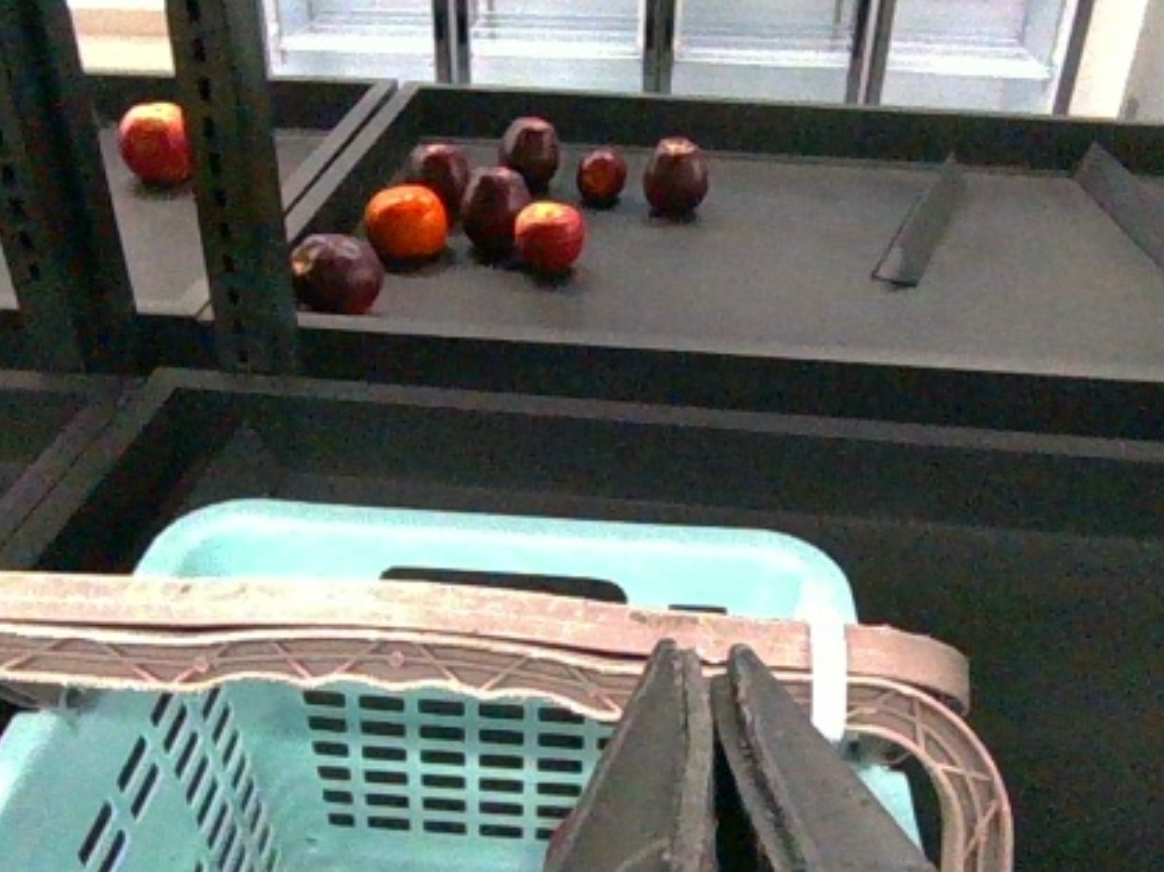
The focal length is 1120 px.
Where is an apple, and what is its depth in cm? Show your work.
Position in the image: (549, 229)
Edge pixels: (549, 201), (549, 274)
Apparent span = 274 − 201 = 73 px
True span ≈ 7.6 cm
Depth = focal length × true span / apparent span = 1120 × 7.6 / 73 = 116.6 cm
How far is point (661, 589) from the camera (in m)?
0.468
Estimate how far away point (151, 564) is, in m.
0.452
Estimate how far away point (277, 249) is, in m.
0.860
